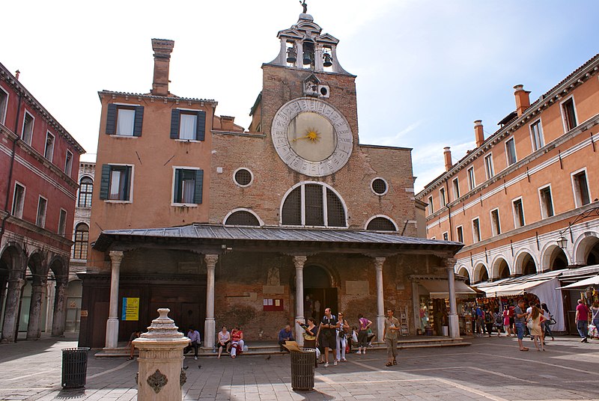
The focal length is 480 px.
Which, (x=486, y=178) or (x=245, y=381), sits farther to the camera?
(x=486, y=178)

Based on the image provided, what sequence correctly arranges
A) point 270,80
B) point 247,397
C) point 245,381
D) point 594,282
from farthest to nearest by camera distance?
point 270,80 > point 594,282 > point 245,381 > point 247,397

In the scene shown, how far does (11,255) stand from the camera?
2264 cm

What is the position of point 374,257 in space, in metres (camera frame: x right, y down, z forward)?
(2.76, 2.12, 17.94)

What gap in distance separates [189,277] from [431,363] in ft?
30.9

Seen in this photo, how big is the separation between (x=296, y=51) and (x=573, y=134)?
13.0 m

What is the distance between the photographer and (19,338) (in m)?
25.5

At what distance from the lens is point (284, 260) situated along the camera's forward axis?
62.8 ft

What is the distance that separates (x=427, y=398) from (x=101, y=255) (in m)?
13.8

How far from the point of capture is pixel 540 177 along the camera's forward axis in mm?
24469

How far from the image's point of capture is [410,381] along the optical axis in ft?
32.7

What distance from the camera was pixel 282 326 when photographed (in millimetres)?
18578

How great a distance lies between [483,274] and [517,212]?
6.67 meters

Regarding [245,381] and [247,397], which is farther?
[245,381]

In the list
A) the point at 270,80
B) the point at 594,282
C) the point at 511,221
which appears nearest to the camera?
the point at 594,282

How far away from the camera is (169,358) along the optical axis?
664 centimetres

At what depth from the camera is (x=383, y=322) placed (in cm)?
1719

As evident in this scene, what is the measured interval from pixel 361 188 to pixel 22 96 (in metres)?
16.4

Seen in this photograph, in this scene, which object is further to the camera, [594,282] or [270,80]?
[270,80]

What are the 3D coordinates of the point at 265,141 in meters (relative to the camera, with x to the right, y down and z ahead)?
(-1.45, -2.49, 20.56)

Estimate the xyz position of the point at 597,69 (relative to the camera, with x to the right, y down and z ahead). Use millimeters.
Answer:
(12251, -5409, 19953)

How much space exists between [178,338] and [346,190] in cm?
1482

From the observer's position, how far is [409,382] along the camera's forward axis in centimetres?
979
